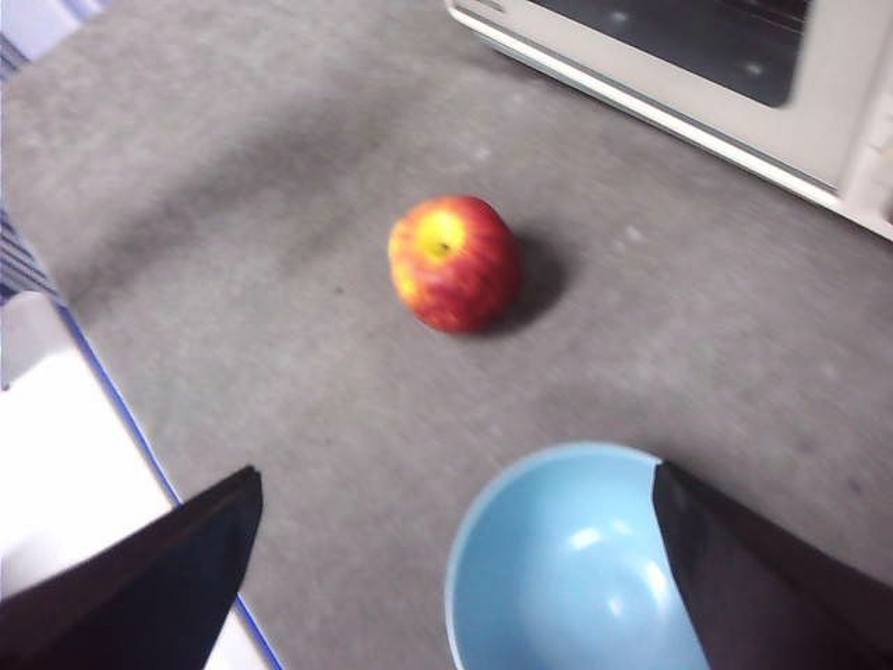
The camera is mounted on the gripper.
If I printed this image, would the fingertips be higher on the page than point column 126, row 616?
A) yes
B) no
A

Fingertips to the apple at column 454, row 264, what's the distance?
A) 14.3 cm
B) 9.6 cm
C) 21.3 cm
C

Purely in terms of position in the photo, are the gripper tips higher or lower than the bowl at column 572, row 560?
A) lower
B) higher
B

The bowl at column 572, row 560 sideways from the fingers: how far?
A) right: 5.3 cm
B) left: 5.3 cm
A

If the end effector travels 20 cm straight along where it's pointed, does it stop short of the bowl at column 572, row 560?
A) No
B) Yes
A

